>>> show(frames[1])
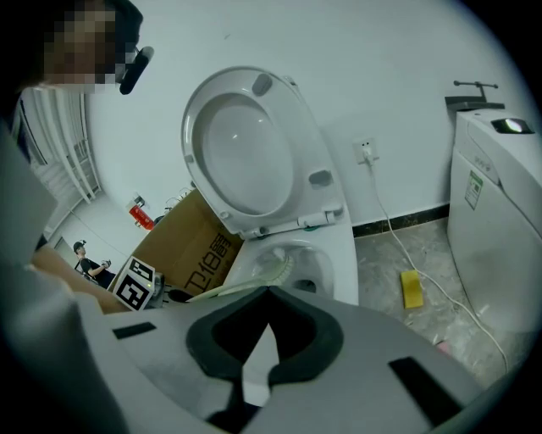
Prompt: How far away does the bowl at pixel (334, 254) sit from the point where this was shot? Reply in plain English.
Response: About 0.240 meters from the camera.

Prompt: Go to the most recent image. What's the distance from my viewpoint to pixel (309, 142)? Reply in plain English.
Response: Pixel (309, 142) sits about 0.195 meters away.

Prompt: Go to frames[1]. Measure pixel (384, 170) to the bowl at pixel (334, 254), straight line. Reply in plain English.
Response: I'd say 0.414 meters.

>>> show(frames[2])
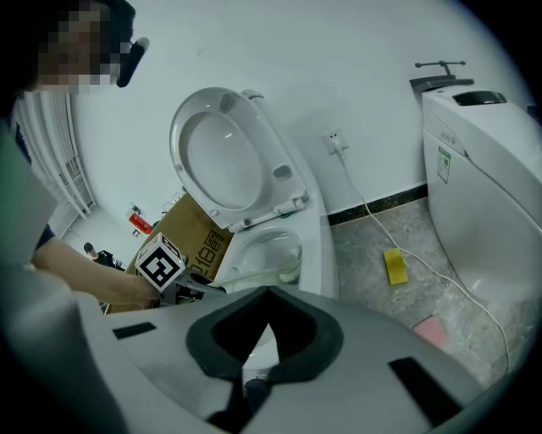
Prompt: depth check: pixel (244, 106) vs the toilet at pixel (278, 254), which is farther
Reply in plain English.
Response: The toilet at pixel (278, 254), I'd say.

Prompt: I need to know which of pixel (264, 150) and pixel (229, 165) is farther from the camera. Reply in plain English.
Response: Pixel (229, 165) is further.

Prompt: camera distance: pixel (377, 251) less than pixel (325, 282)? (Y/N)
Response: N.

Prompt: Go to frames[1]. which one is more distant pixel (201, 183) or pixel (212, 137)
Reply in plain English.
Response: Pixel (201, 183) is the farther one.

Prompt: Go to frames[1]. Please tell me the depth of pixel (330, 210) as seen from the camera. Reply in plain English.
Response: That's 0.254 meters.

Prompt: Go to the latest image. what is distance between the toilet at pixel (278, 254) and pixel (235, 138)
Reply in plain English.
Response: About 0.397 meters.

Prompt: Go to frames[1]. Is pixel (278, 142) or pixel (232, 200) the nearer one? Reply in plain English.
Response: Pixel (278, 142), I think.

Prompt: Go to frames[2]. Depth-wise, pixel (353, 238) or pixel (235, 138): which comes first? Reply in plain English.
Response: The nearer one is pixel (235, 138).

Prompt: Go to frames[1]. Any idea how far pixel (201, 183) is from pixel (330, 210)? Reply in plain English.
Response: Estimated: 0.349 meters.

